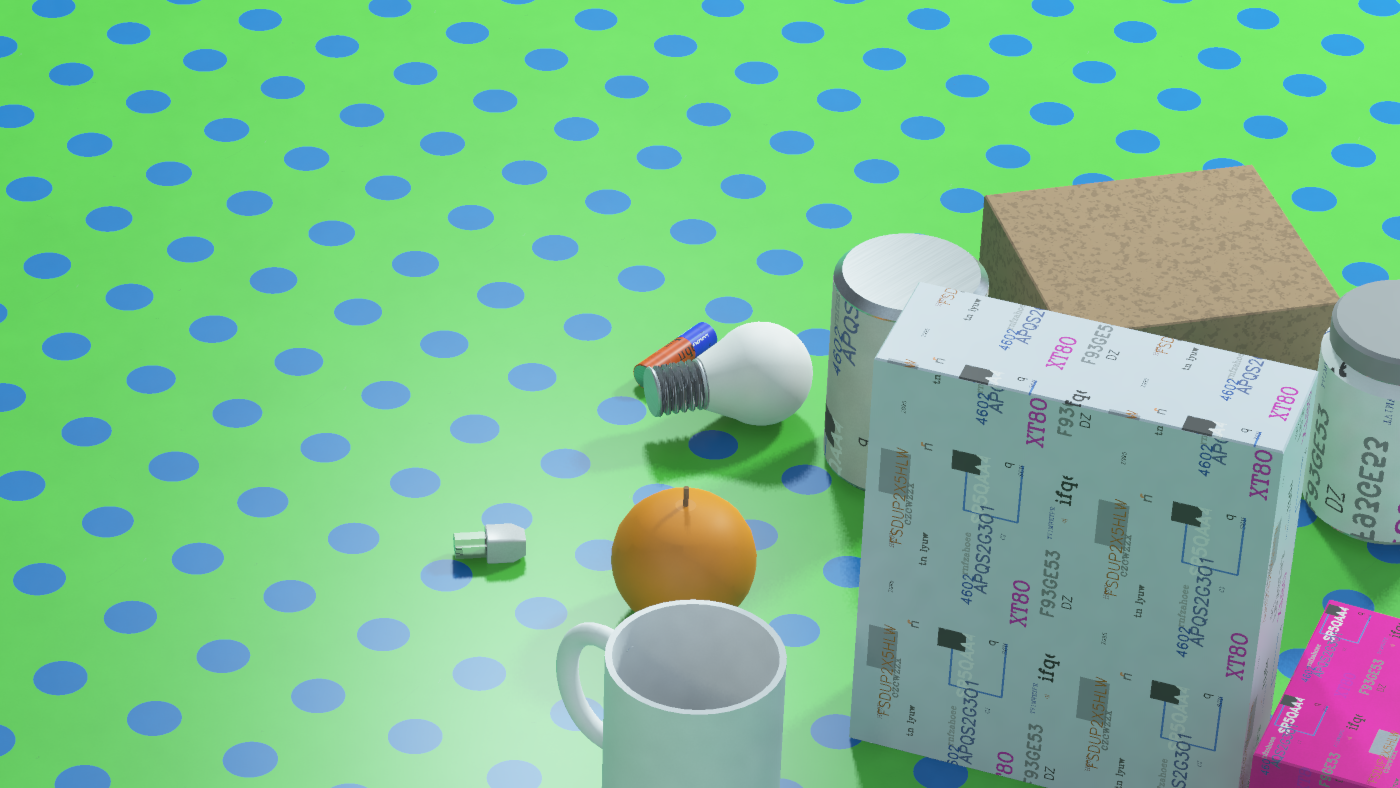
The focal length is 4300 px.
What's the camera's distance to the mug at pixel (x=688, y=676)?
From the lens, the mug at pixel (x=688, y=676) is about 1.88 meters away.

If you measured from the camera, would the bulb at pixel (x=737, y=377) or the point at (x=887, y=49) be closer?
Comparing the bulb at pixel (x=737, y=377) and the point at (x=887, y=49), the smaller distance from the camera belongs to the bulb at pixel (x=737, y=377).

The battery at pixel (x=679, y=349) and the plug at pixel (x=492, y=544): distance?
The distance from the battery at pixel (x=679, y=349) to the plug at pixel (x=492, y=544) is 0.18 meters.

